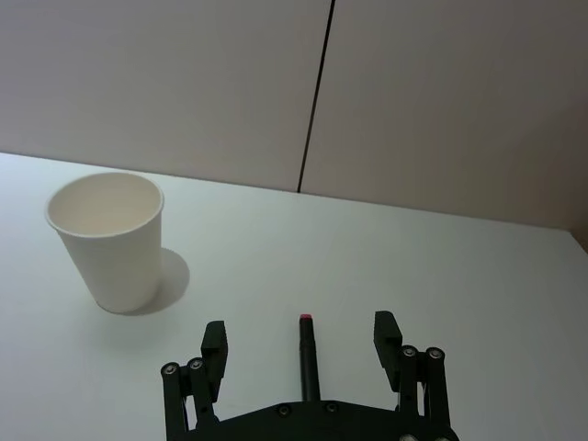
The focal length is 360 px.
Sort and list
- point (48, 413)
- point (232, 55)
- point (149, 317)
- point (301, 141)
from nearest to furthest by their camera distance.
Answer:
point (48, 413) → point (149, 317) → point (232, 55) → point (301, 141)

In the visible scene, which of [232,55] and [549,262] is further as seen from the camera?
[549,262]

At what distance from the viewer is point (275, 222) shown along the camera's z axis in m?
0.48

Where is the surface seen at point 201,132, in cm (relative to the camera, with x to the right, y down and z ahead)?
(-12.0, -11.8, 48.3)

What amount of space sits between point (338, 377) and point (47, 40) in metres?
0.49

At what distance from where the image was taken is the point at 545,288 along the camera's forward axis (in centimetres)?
46.3

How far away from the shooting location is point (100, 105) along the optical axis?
0.47 m

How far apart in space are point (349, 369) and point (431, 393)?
0.23m

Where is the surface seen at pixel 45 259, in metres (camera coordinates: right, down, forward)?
(-0.267, 0.042, 0.389)

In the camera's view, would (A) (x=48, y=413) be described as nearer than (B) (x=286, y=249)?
Yes

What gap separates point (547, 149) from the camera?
1.506ft

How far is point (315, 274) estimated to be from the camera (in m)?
0.43

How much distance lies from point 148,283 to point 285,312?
0.461ft

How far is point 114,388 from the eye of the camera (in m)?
0.31

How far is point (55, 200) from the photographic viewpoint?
0.29m

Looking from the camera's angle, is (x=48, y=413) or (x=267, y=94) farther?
(x=267, y=94)

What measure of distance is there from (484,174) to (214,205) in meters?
0.37

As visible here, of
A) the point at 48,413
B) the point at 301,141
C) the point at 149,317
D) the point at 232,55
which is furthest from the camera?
the point at 301,141

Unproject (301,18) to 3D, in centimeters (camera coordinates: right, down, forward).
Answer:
(1.1, -21.7, 38.5)

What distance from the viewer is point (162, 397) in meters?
0.31

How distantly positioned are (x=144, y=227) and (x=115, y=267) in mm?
45

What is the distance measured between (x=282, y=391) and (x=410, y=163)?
0.33m

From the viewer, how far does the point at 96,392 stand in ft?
0.99
